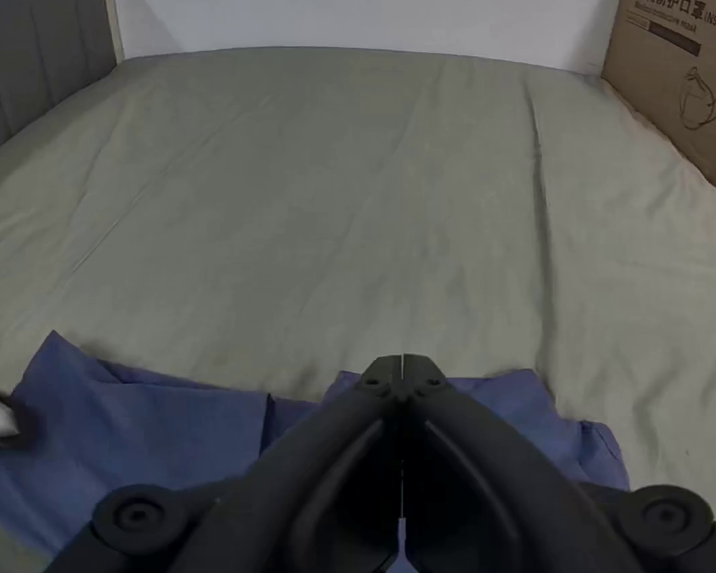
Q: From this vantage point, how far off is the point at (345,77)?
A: 0.715 m
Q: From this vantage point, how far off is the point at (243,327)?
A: 0.316 m
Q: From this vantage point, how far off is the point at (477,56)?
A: 0.871 m
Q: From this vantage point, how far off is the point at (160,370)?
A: 0.286 m
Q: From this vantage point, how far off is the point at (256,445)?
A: 0.234 m
